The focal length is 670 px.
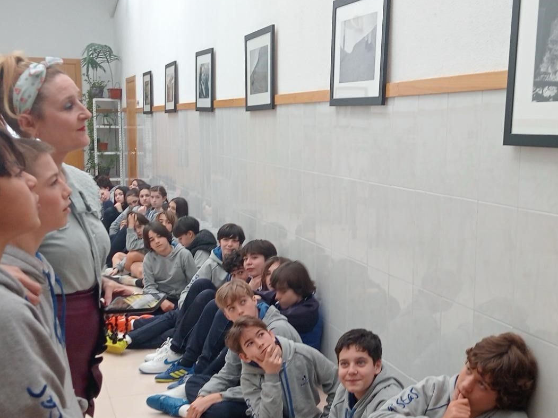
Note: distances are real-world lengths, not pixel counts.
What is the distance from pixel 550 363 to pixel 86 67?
12706 mm

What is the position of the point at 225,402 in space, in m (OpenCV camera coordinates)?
(-0.28, 1.02, 3.59)

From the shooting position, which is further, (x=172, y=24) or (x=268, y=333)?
(x=172, y=24)

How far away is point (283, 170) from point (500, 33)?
258 centimetres

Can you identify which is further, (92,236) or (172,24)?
(172,24)

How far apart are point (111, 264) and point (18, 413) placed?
22.6 feet

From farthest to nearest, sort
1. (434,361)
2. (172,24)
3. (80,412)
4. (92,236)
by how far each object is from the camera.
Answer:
1. (172,24)
2. (434,361)
3. (92,236)
4. (80,412)

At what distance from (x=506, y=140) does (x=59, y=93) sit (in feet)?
4.90

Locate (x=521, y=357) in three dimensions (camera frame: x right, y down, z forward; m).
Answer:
(0.82, 0.50, 2.23)

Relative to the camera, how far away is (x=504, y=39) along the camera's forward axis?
7.82 feet

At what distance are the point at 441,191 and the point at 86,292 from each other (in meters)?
1.52

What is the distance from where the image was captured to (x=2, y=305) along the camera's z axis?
1.12 meters

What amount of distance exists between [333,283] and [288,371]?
89 cm

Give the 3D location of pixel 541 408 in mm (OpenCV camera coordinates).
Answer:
(901, 684, 2247)

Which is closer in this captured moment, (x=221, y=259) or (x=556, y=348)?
(x=556, y=348)

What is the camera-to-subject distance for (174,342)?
4837mm

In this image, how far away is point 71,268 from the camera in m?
1.95

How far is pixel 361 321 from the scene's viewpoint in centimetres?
363

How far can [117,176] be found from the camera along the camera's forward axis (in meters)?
13.5

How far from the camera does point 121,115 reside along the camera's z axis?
13.2 meters

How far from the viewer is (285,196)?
4.81 metres

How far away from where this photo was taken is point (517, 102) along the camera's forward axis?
2.28 m

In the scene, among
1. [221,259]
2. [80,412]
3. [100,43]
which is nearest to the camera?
[80,412]
